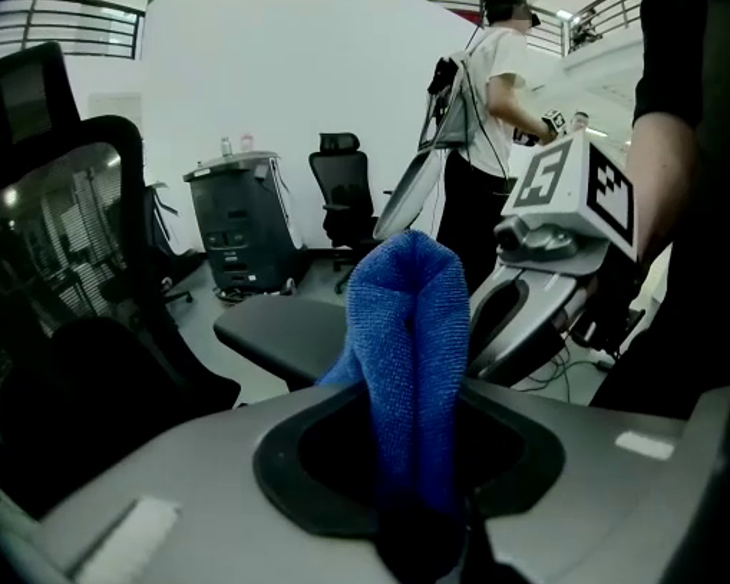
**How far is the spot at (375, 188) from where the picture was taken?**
approx. 1.74 m

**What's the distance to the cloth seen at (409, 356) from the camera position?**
approx. 0.09 m

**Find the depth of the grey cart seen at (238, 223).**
approx. 1.30 m

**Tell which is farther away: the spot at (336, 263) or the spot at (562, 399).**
the spot at (336, 263)

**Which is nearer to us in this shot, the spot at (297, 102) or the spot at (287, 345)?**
the spot at (287, 345)

